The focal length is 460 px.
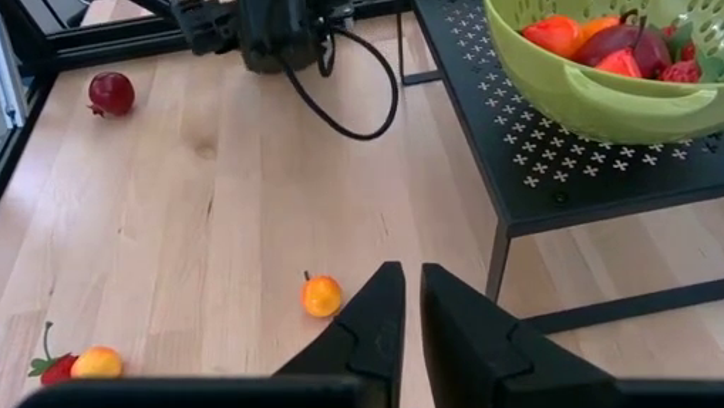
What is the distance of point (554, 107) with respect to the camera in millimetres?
201

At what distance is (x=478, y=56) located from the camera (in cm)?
30.6

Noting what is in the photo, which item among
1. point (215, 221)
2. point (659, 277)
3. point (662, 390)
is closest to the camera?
point (662, 390)

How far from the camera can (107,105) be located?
0.538 meters

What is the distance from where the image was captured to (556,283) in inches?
14.31

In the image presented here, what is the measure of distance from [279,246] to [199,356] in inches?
4.36

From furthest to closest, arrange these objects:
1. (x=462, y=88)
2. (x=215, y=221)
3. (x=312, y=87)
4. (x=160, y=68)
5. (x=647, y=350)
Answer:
(x=160, y=68), (x=312, y=87), (x=215, y=221), (x=647, y=350), (x=462, y=88)

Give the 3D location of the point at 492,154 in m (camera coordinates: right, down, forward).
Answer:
(0.072, -0.027, 0.252)

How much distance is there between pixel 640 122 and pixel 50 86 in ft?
2.272

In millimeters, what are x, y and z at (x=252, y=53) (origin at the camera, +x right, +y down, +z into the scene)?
(-88, -122, 374)

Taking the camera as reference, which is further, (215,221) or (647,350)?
(215,221)

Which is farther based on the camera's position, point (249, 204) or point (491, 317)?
point (249, 204)

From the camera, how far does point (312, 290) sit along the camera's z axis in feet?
1.165

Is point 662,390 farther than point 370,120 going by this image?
No

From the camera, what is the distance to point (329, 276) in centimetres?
36.6

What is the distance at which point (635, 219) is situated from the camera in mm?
390

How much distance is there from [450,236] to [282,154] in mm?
199

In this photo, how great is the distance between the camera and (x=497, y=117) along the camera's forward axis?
0.881 ft

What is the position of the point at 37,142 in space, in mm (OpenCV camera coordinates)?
(-379, -71, 544)

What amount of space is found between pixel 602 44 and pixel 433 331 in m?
0.192

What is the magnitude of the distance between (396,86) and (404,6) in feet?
0.543

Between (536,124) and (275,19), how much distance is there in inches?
8.52

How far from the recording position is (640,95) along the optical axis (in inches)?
6.44
